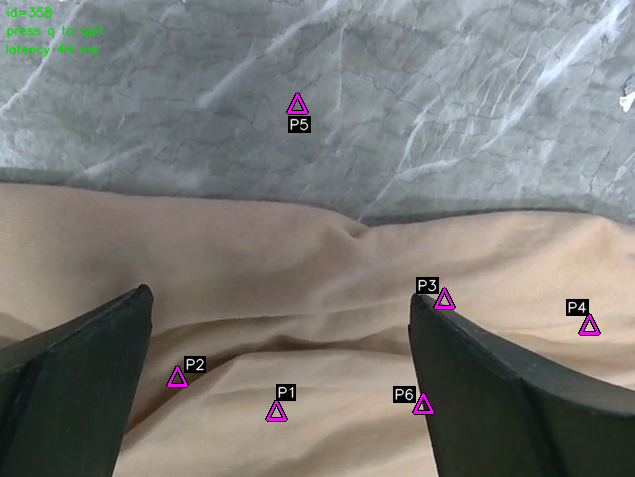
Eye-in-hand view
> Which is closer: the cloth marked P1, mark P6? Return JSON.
{"estimate": "mark P6"}
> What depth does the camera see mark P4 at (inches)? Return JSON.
{"estimate_in": 9.7}
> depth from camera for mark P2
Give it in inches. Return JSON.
{"estimate_in": 7.0}
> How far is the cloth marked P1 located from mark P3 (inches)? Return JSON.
{"estimate_in": 3.7}
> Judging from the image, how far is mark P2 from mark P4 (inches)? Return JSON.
{"estimate_in": 8.2}
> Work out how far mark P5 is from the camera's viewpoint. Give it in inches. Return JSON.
{"estimate_in": 6.5}
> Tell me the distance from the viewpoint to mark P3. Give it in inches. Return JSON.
{"estimate_in": 8.1}
